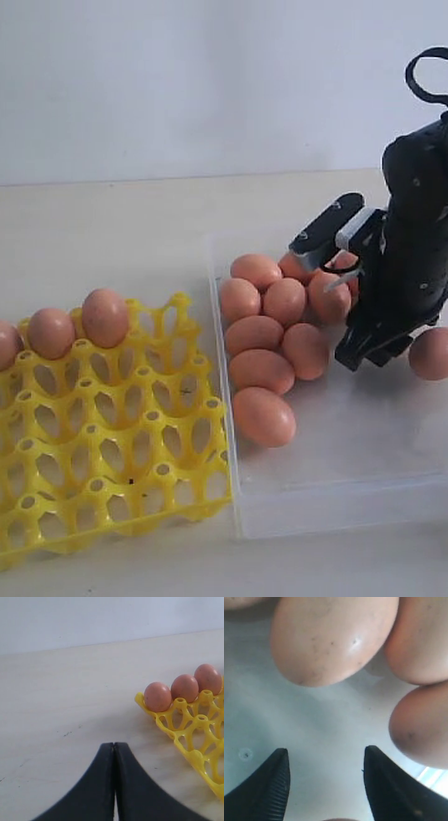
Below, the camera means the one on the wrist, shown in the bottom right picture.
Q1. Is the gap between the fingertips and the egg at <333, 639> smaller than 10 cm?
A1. yes

